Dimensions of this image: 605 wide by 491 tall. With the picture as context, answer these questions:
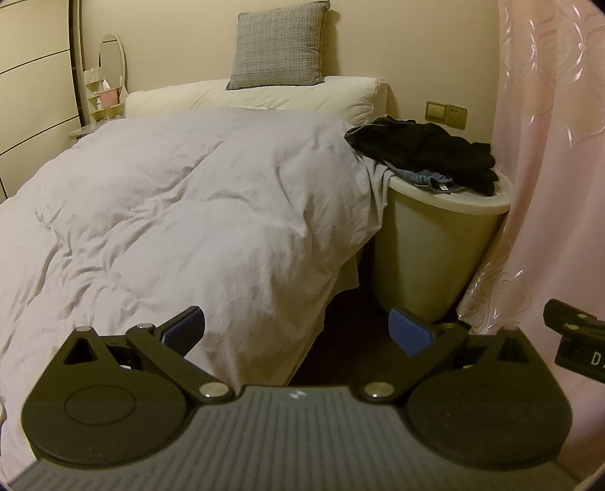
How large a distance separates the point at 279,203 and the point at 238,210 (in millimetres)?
81

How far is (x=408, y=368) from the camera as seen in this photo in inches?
2.64

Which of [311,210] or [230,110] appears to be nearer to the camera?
[311,210]

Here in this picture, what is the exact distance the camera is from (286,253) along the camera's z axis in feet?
1.531

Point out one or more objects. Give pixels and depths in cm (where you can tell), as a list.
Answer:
- rumpled white duvet (170, 212): 58.3 cm
- pale round laundry basket (435, 242): 71.7 cm
- blue garment (435, 179): 61.5 cm
- grey cushion (280, 45): 89.2 cm
- oval mirror (112, 62)

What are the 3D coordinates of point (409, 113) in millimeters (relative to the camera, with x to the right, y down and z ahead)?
(447, -511, 989)

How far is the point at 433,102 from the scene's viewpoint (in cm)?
91.8

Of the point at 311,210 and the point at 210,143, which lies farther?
the point at 210,143

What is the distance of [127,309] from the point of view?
0.352 meters

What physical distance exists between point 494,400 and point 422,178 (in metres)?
0.650

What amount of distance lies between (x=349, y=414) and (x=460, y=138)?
89.8 centimetres

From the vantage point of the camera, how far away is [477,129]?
89.5 cm

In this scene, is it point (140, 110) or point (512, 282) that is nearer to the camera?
point (512, 282)

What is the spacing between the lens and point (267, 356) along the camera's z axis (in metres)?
0.397

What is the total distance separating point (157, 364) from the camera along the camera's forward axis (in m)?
0.066

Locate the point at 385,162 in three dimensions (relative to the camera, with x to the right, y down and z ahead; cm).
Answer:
(23.5, -21.1, 72.3)

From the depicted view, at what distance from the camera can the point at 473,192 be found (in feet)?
2.117

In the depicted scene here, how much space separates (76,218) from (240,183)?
1.452 ft
